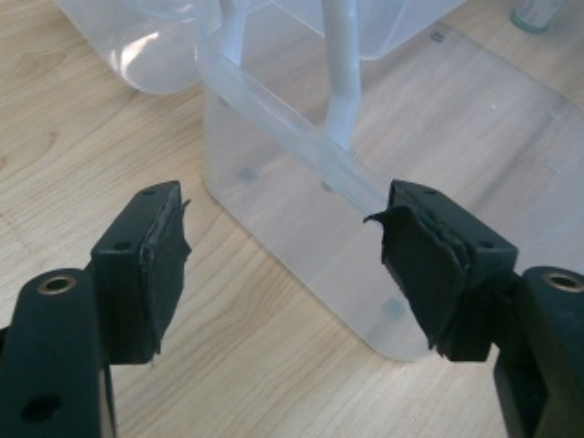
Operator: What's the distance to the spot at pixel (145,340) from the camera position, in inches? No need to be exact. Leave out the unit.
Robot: 3
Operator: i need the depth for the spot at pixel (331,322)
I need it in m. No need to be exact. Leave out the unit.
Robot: 0.22
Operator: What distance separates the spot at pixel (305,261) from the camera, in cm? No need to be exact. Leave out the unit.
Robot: 22
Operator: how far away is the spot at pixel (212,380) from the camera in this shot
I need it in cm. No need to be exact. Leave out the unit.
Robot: 19
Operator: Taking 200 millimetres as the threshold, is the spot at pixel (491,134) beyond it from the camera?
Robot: Yes
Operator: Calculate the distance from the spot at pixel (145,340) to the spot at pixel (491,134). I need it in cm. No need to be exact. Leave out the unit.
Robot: 32
